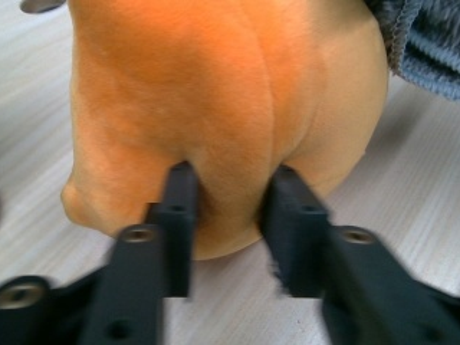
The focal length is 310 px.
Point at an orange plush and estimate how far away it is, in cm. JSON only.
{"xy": [232, 85], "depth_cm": 9.2}
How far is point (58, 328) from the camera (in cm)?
6.1
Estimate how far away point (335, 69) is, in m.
0.10
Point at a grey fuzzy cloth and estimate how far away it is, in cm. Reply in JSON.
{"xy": [446, 35], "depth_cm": 12.8}
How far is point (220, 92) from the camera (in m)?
0.09
